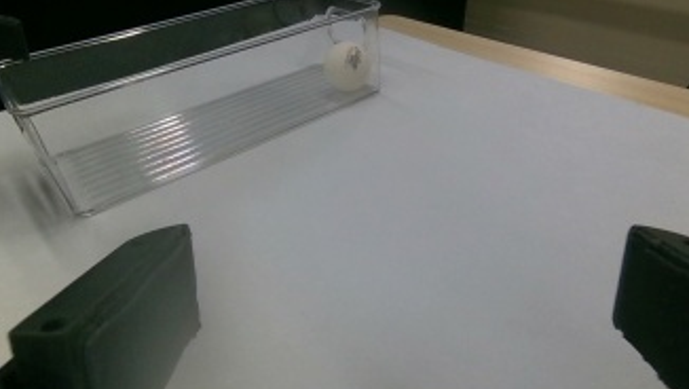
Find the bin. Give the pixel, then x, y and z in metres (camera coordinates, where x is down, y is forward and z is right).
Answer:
[180,87], at (-0.065, 0.288, -0.100)

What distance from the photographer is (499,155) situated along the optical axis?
0.999 feet

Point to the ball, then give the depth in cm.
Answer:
(345, 64), 36.3 cm

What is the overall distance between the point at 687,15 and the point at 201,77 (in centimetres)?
140.7

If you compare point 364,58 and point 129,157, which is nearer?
point 129,157

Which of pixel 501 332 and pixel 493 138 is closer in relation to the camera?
pixel 501 332

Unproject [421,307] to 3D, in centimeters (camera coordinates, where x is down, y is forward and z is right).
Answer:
(5.2, 20.9, 3.6)

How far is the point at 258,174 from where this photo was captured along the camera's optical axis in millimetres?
314

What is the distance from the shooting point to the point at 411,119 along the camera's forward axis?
0.358m

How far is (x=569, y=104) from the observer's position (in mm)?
351

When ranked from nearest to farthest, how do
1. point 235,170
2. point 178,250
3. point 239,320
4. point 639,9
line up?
point 178,250 → point 239,320 → point 235,170 → point 639,9

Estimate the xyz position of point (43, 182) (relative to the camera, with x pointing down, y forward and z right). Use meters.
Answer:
(-0.008, 0.330, -0.212)

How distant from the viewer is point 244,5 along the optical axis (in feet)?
1.282

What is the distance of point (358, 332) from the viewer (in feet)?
0.661

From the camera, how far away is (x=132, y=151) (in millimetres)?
291

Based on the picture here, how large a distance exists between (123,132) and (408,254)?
0.605ft

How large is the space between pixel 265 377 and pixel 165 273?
13.5 centimetres

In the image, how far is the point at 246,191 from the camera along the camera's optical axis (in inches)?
11.80

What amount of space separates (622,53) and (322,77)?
1360 mm
